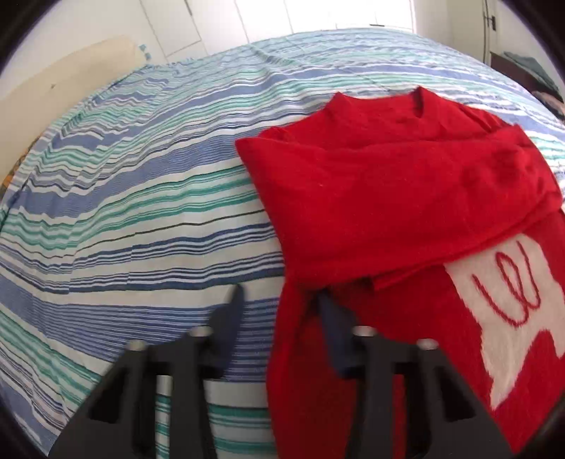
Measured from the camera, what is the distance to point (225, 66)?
1.894ft

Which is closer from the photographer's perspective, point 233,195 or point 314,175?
point 314,175

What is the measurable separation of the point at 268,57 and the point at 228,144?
1.856ft

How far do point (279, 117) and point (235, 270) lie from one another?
20.2 centimetres

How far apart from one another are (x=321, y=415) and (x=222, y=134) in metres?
0.29

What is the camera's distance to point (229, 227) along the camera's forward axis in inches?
6.60

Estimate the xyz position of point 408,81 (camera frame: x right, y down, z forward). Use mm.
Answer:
(220, -259, 254)

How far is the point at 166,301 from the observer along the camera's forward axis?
0.462 ft

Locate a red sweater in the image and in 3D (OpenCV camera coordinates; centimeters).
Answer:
(388, 197), at (7.1, -2.4, 12.8)

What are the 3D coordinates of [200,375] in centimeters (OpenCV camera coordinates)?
(-2.7, 4.8, 6.0)

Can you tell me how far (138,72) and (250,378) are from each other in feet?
4.31

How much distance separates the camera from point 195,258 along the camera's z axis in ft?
0.52

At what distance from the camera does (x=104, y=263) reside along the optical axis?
0.17m

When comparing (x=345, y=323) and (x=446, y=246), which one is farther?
(x=446, y=246)

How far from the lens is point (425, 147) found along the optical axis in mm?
146

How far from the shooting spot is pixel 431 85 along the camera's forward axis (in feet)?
0.78

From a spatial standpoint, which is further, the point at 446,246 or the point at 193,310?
the point at 193,310

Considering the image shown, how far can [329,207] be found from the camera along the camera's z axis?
0.441 feet

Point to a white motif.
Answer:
(509, 317)
